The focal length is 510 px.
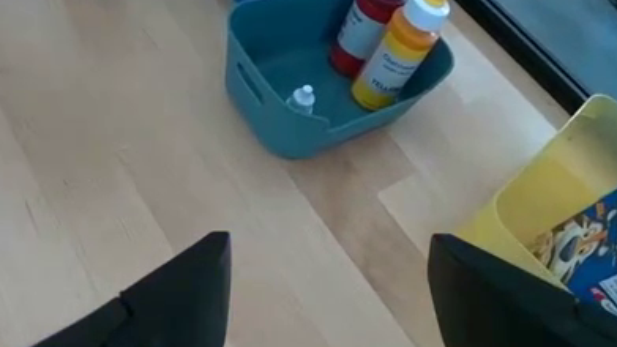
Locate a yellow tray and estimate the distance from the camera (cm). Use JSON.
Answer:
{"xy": [526, 213], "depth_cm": 39.5}

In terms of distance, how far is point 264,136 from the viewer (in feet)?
1.123

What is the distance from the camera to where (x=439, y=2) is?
0.328 metres

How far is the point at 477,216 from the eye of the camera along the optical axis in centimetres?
32.1

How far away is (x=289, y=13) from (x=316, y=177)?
0.120m

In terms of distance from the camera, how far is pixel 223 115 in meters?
0.356

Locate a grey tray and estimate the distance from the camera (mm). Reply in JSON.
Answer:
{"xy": [275, 126], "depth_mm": 325}

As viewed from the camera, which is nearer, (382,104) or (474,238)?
(474,238)

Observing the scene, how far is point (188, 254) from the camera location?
3.61 inches

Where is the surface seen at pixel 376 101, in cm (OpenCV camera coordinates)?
(5.1, -5.4, 39.0)

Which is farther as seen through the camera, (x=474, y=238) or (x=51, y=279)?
(x=474, y=238)

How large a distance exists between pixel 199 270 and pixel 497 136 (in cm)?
39.6

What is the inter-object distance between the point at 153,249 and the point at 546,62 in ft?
1.315

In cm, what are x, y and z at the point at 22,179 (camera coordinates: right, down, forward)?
(-16.3, 0.3, 28.5)

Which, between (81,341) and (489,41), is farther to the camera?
(489,41)

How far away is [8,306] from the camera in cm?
24.9

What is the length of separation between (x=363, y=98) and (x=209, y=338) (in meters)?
0.324

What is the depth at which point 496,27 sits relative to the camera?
1.673 feet

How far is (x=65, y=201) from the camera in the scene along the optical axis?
0.941ft
